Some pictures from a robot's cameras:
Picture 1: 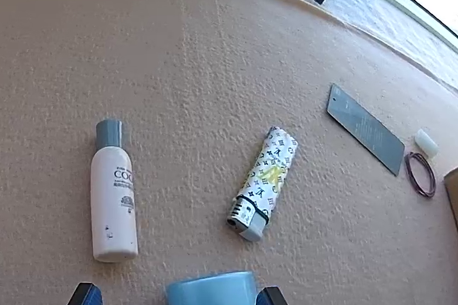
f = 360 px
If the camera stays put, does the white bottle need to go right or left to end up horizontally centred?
Right
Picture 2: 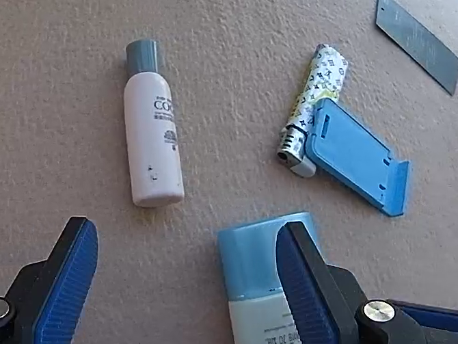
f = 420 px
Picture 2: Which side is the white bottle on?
Left
